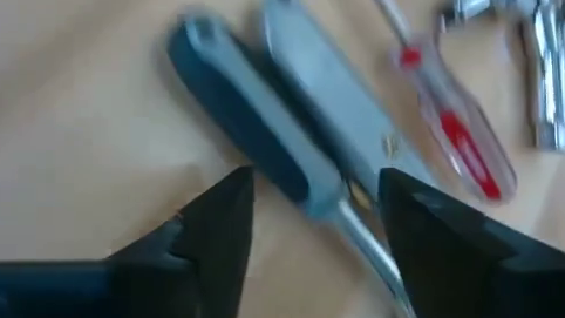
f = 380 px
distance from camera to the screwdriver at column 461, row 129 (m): 0.175
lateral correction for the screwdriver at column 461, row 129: right
